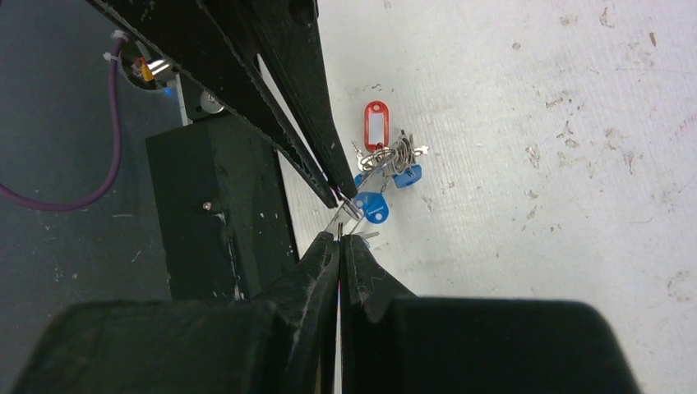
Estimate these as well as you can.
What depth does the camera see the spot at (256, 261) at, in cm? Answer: 34.4
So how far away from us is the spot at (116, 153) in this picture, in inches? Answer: 14.6
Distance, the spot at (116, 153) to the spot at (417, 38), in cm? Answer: 32.9
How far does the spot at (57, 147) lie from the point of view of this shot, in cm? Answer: 39.3
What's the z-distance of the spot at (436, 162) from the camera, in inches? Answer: 12.7
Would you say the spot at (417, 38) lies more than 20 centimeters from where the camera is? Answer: yes
